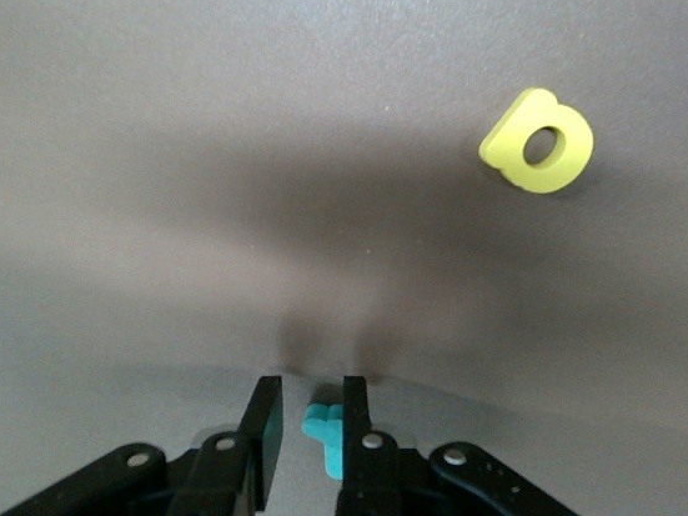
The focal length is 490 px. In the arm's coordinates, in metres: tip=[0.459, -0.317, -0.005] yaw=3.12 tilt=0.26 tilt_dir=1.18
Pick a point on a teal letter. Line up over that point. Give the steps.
Teal letter: at (325, 435)
Spot straight below the gripper: (310, 404)
Error right in the image ≈ 0.007 m
Error up in the image ≈ -0.002 m
Image right, in the arm's axes = (cos(yaw), sin(yaw)) = (cos(3.12), sin(3.12)) = (-1.000, 0.022)
Image up, in the arm's axes = (-sin(yaw), cos(yaw)) = (-0.022, -1.000)
Move = error right × image right + error up × image up = 0.007 × (-1.000, 0.022) + (-0.002) × (-0.022, -1.000) = (-0.007, 0.002) m
Target = tip + move = (0.459, -0.317) + (-0.007, 0.002) = (0.452, -0.315) m
Length of the move = √((-0.007)² + 0.002²) = 0.007 m
Lined up before the move (within 0.02 m)? 0.007 < 0.02, so yes
